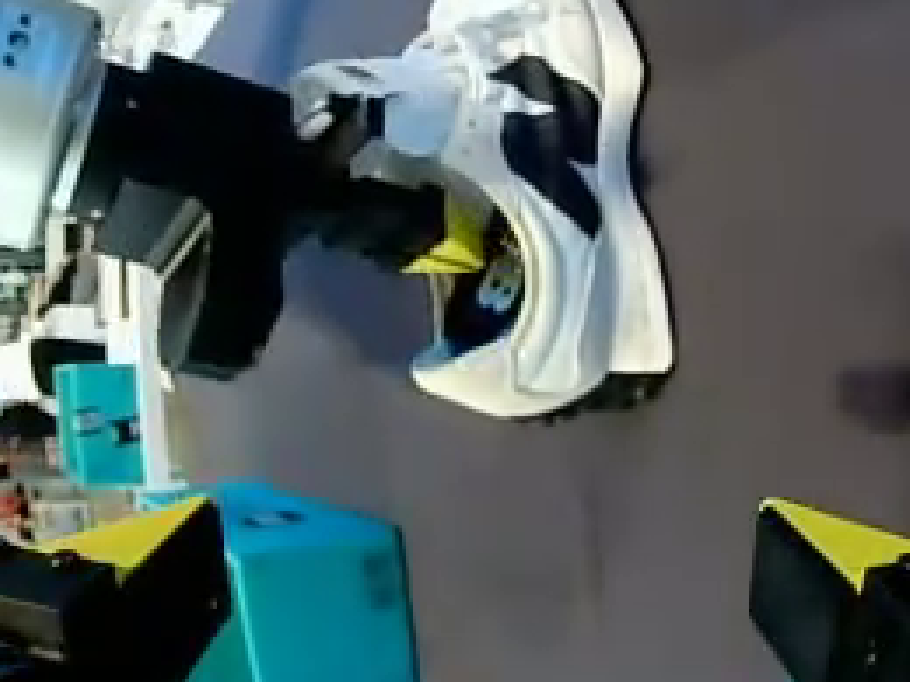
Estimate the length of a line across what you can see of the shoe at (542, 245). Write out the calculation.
True size ≈ 21.7 cm
Endpoints: (431, 3), (609, 391)
Size in pixels = √((609 - 431)² + (391 - 3)²) = 427 px
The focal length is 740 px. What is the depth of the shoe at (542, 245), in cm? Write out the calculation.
Distance from the camera = focal length · true size / size in pixels = 740 · 21.7 / 427 = 37.6 cm
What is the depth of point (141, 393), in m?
1.518
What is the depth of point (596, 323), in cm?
34.8
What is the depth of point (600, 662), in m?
0.388
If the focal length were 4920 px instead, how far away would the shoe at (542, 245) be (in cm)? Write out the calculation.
Distance from the camera = focal length · true size / size in pixels = 4920 · 21.7 / 427 = 250.0 cm
